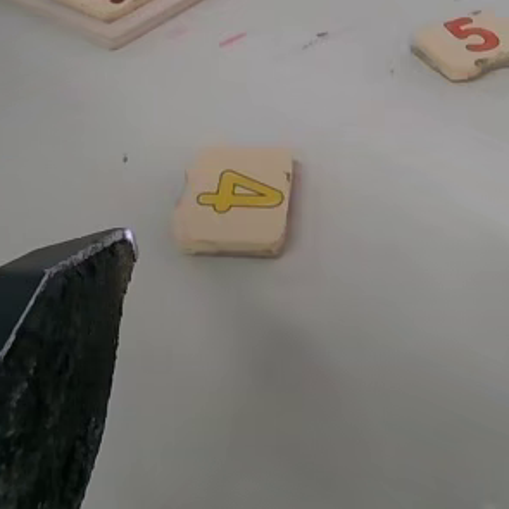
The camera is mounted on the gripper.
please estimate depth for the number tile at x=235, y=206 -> 16.2 cm
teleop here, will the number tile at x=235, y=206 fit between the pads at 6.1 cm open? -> yes
